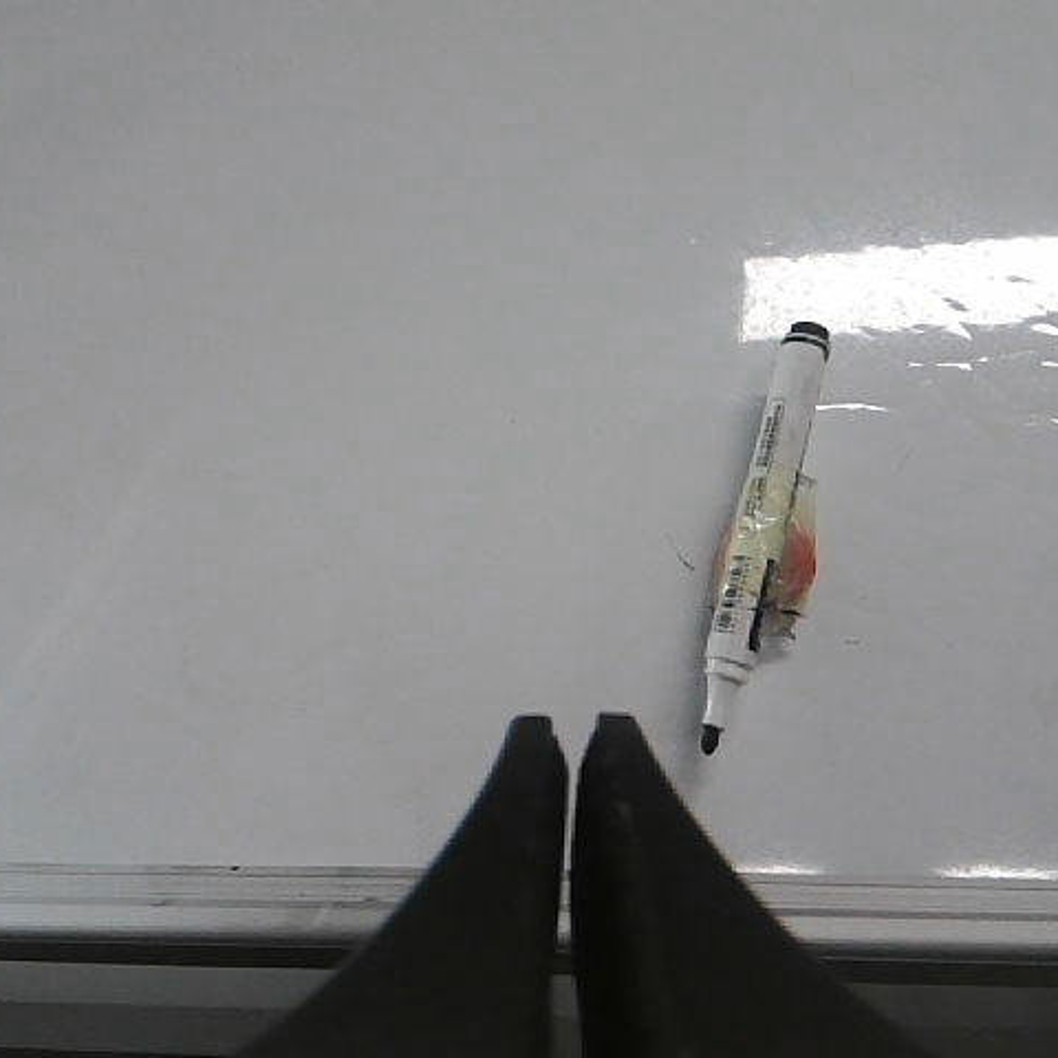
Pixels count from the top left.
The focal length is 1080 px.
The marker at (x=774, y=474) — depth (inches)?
about 14 inches
